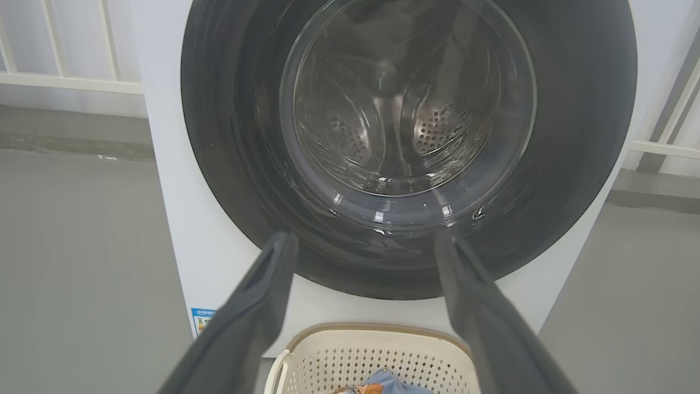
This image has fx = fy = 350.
> In this image, which is closer: pixel (x=465, y=161) or pixel (x=212, y=99)?
Pixel (x=212, y=99) is closer.
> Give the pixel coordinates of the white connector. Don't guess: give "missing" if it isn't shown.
missing
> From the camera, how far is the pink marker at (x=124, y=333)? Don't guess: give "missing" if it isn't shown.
missing
> Would you say pixel (x=338, y=112) is behind the door at (x=575, y=106), depth-wise, from the camera's view? Don't guess: give "missing" if it isn't shown.
yes
